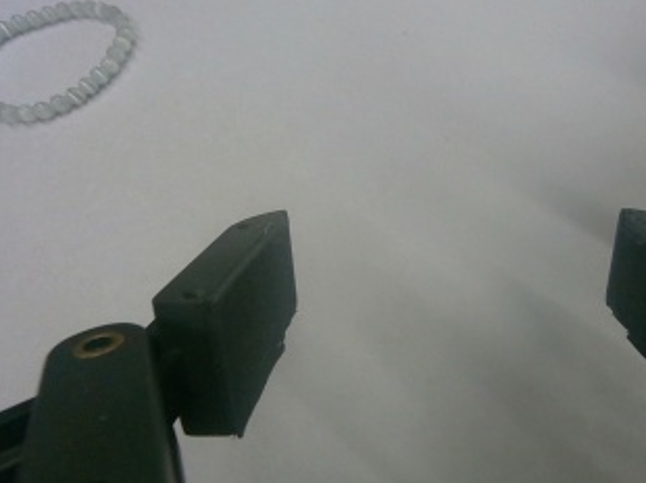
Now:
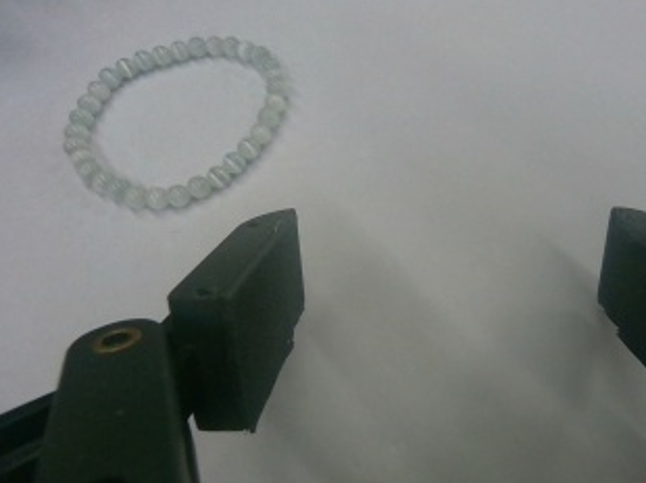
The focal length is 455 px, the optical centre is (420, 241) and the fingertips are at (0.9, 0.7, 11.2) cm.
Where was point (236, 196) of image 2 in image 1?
[92, 110]
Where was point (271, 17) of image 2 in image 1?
out of view
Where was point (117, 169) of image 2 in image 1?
out of view
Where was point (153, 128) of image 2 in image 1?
[26, 69]
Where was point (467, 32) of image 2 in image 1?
out of view
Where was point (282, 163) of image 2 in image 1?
[129, 86]
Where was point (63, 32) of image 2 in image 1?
out of view
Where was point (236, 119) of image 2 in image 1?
[92, 58]
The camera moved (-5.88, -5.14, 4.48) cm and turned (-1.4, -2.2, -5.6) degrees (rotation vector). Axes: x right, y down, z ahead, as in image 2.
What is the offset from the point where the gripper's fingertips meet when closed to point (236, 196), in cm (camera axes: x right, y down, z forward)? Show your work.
Match in image 1: (92, 110)
Lens distortion: small
With the camera's turn undone = (92, 110) rotated by (1.4, 2.2, 5.6) degrees = (130, 71)
Parallax in y = 71 − 196 = -125 px
Pixels from centre = 71 − 241 = -170 px
Depth = (focal length × move down − pixels from centre × move ahead) / parallax = (455 × (-5.14) − (-170) × 4.48) / (-125) = (-2338.7 − (-761.6)) / (-125) = -1577.1 / (-125) = 12.6 cm
Right of the camera = (x − centre x) × depth / focal length = (236 − 420) × 12.6 / 455 = -5.1 cm
Down from the camera = (y − centre y) × depth / focal length = (196 − 241) × 12.6 / 455 = -1.2 cm
Offset = (right, down, depth) − fingertips = (-5.1, -1.2, 12.6) − (0.9, 0.7, 11.2) = (-6.0, -1.9, 1.4) cm
Would the fingertips close on that exact spot? no
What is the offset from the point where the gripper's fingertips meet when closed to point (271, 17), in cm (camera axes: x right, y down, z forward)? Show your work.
Match in image 1: out of view, so can't triangulate
Estimated depth ≈ 15.4 cm
Right of the camera = (x − centre x) × depth / focal length = (271 − 420) × 15.4 / 455 = -5.0 cm
Down from the camera = (y − centre y) × depth / focal length = (17 − 241) × 15.4 / 455 = -7.6 cm
Offset = (right, down, depth) − fingertips = (-5.0, -7.6, 15.4) − (0.9, 0.7, 11.2) = (-5.9, -8.3, 4.2) cm
Would the fingertips close on that exact spot? no
